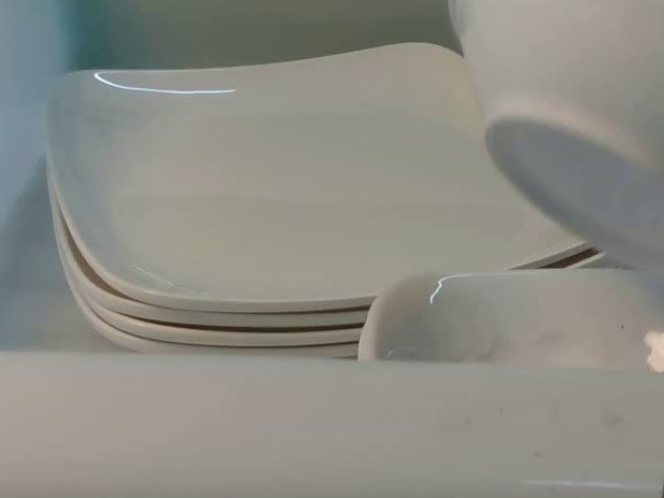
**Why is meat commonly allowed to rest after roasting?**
Resting allows the juices to redistribute so that the meat remains moist when it is cut.

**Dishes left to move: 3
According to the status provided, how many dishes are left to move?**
There are 3 dishes left to move.

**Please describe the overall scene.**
Several pale, glossy plates with rounded corners are stacked on top of one another behind a light-coloured edge. Another pale dish sits in front of the stack at the right, and a rounded white object extends into view from the upper right.

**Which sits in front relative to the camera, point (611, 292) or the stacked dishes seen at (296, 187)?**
point (611, 292)

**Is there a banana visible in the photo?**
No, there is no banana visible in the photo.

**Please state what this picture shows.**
The picture shows a stack of pale, glossy, rounded-corner plates with other white items nearby.

